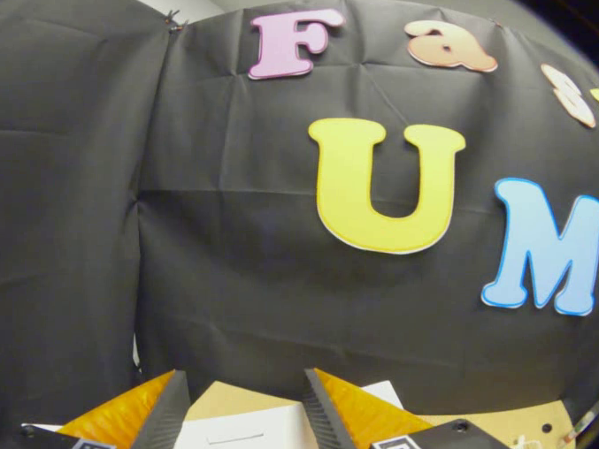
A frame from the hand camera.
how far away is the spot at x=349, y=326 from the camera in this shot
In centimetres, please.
61.9 centimetres
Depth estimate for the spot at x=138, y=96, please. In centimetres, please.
66.4 centimetres
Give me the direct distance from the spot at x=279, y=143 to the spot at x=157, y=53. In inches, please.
23.3 inches
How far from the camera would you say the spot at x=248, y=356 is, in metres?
0.691 metres
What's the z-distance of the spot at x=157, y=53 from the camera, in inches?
27.3 inches
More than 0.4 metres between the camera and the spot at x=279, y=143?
yes
